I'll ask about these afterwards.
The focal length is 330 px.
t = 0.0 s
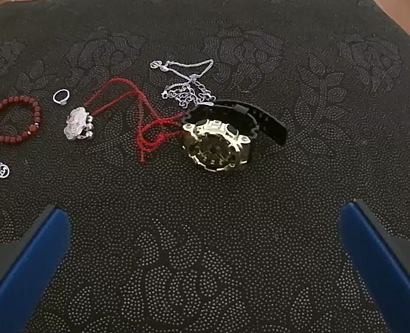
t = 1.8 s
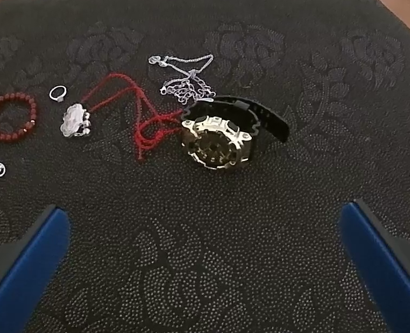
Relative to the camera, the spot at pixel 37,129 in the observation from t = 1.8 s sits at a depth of 296 millimetres.
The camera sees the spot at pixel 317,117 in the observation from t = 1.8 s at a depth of 303 millimetres.
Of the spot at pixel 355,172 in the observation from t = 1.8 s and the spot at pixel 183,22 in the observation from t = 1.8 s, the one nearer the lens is the spot at pixel 355,172 in the observation from t = 1.8 s.
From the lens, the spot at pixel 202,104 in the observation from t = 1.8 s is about 275 millimetres away.
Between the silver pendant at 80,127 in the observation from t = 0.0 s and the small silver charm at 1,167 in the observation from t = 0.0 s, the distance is 93 millimetres.
